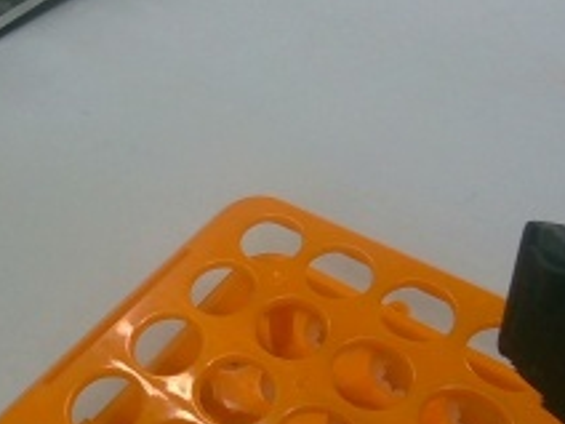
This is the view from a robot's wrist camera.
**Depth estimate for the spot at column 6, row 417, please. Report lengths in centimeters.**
~13.1 centimeters

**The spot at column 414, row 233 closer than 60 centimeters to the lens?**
Yep

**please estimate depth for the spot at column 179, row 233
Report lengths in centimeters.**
~24.0 centimeters

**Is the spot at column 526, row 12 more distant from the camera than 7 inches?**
Yep

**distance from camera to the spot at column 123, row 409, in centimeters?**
~13.9 centimeters

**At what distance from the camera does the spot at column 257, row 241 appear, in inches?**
~9.2 inches

